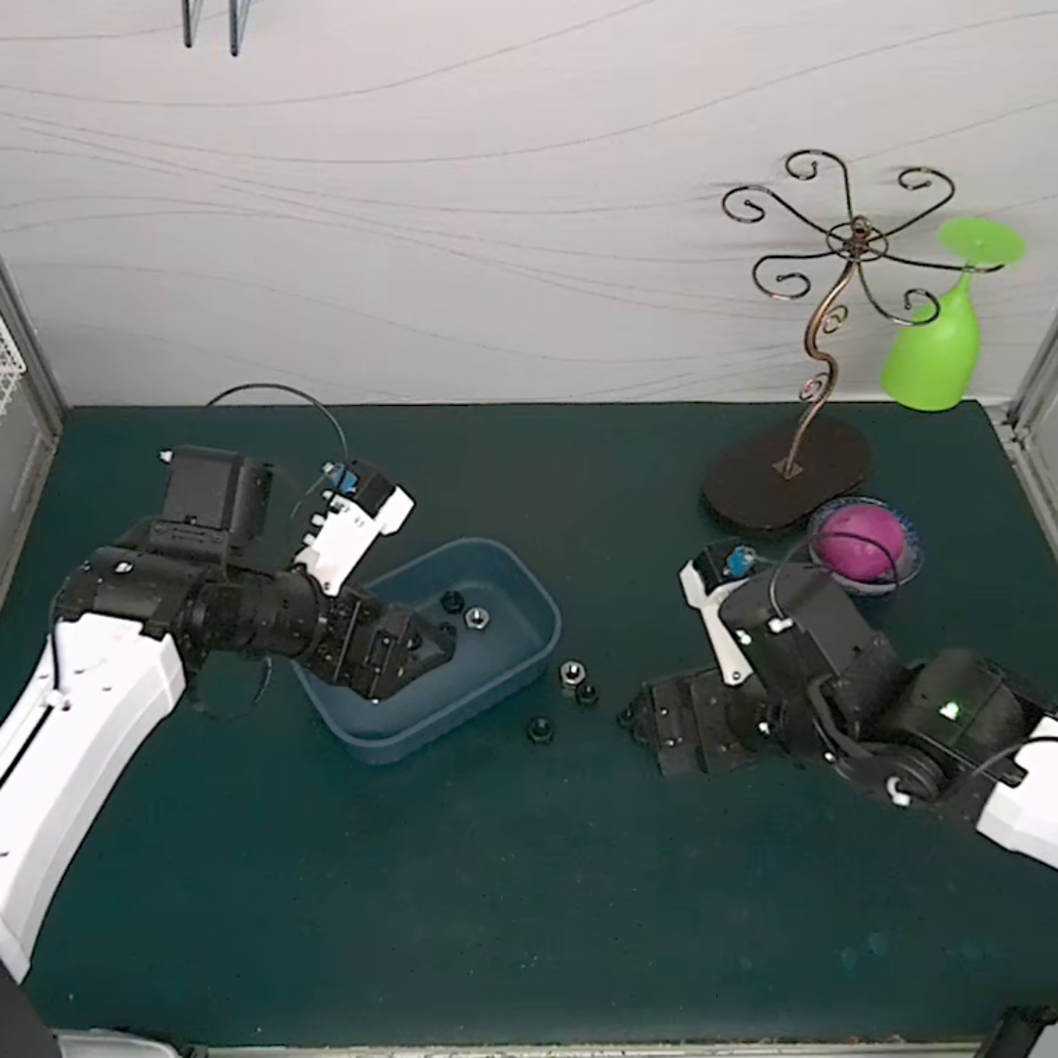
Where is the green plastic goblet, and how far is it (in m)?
(928, 367), 0.973 m
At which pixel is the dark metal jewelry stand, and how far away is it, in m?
(771, 487), 1.159 m
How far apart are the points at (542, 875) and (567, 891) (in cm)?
2.5
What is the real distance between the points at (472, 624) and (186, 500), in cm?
45.4
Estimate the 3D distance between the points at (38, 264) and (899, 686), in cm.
96.3
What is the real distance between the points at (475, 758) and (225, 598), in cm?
43.4
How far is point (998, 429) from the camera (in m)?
1.243
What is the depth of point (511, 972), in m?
0.832
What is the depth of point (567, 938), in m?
0.850
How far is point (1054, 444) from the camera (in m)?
1.226
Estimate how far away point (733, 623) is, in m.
0.577
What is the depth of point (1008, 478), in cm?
119.0
